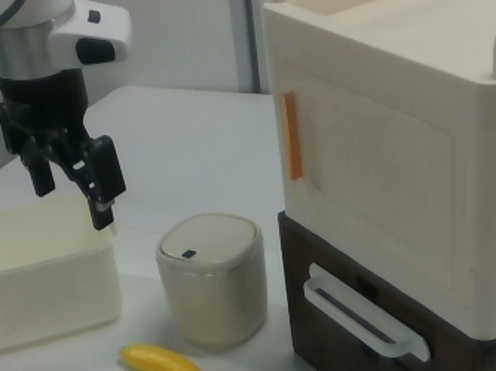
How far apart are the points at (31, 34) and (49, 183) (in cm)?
21.8
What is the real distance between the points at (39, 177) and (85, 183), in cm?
9.7
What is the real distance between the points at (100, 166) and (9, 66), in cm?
11.8
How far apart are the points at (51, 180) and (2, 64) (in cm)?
18.8
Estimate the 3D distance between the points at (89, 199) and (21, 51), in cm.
15.9
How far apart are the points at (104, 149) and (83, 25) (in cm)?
11.1
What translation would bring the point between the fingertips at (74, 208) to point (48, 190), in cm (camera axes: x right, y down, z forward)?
-3.2, -2.1, 2.3
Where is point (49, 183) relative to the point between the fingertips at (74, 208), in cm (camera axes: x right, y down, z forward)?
-3.0, -2.8, 2.0
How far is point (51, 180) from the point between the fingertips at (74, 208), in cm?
4.6
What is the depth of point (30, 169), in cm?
90.9
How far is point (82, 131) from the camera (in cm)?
82.8
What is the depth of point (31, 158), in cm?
88.7
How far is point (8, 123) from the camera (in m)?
0.884
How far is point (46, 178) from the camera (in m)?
0.929
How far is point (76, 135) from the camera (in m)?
0.827
